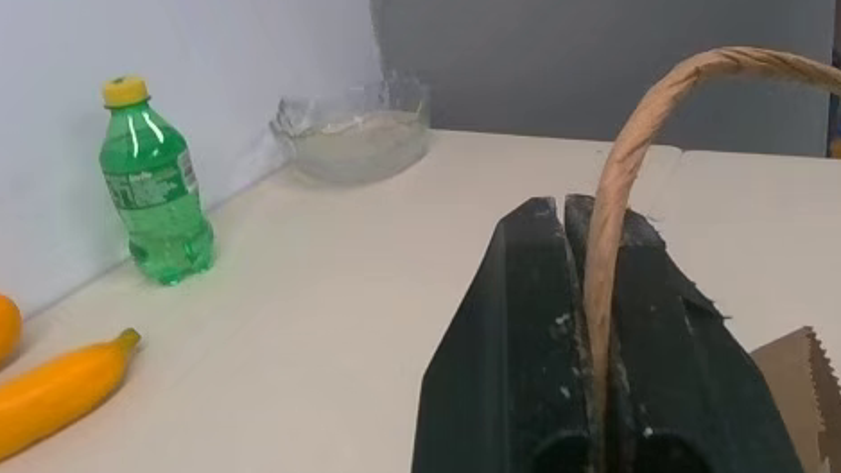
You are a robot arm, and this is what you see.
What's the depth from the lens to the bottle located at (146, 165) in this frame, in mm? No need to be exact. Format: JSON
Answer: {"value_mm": 512}
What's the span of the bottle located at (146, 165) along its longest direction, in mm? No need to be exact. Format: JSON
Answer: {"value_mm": 162}
